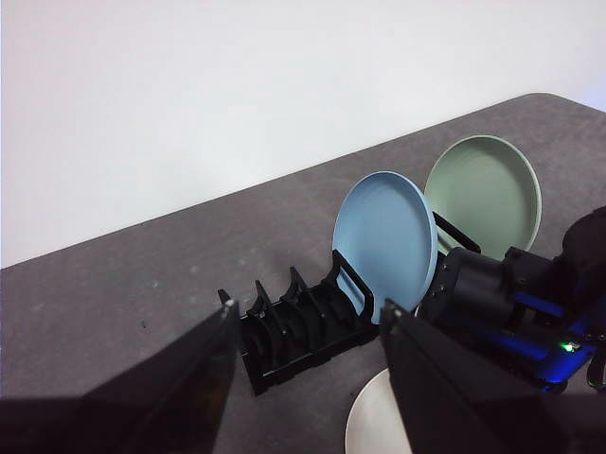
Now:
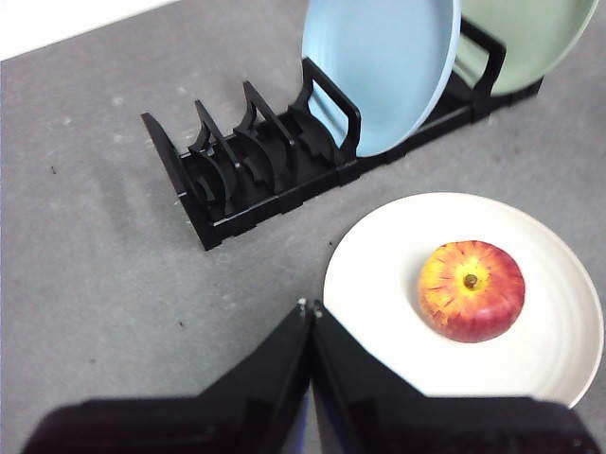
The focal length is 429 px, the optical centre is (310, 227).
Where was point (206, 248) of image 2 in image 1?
[256, 394]
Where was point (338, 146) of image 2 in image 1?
[358, 314]
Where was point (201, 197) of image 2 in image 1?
[254, 352]
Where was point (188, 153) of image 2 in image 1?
[246, 315]
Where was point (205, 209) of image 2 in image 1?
[257, 363]
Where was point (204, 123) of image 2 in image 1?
[261, 296]
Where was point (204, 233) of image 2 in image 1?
[256, 382]
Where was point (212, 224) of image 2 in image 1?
[262, 375]
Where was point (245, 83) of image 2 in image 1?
[291, 268]
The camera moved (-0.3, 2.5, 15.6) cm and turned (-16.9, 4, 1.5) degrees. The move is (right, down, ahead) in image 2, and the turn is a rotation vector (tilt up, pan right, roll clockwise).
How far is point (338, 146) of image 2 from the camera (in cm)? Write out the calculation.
Match in image 1: (358, 314)
Lens distortion: small
Corrected for the turn = (358, 314) rotated by (16.9, -4, -1.5) degrees = (328, 185)
Disparity in y = 185 - 146 = 39 px
Pixels from centre = 185 - 227 = -42 px
Depth = (focal length · move down - pixels from centre · move ahead) / disparity = (429 · 2.5 - (-42) · 15.6) / 39 = (1072.5 - (-655.2)) / 39 = 1727.7 / 39 = 44.3 cm
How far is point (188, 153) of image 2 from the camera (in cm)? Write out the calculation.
Match in image 1: (246, 315)
Lens distortion: small
Corrected for the turn = (246, 315) rotated by (16.9, -4, -1.5) degrees = (217, 189)
Disparity in y = 189 - 153 = 36 px
Pixels from centre = 189 - 227 = -38 px
Depth = (focal length · move down - pixels from centre · move ahead) / disparity = (429 · 2.5 - (-38) · 15.6) / 36 = (1072.5 - (-592.8)) / 36 = 1665.3 / 36 = 46.3 cm
